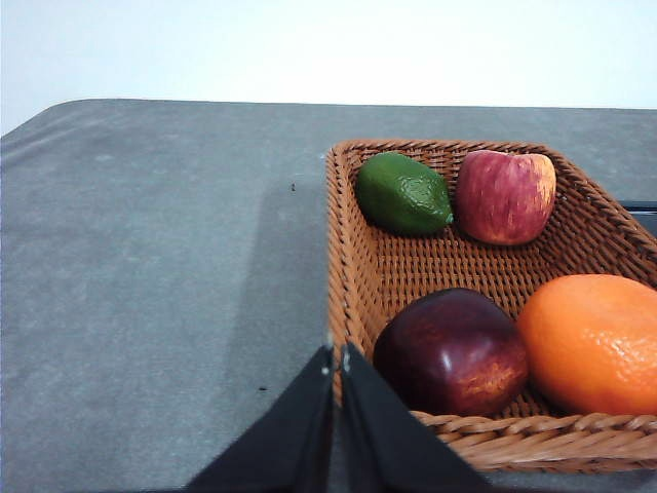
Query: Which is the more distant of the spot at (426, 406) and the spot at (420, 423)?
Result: It's the spot at (426, 406).
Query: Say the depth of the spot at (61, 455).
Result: I'd say 0.221 meters.
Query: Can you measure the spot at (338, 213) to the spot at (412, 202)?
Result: Straight line: 0.074 meters.
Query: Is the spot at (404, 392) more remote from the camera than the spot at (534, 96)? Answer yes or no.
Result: no
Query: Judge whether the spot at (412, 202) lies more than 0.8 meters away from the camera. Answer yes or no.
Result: no
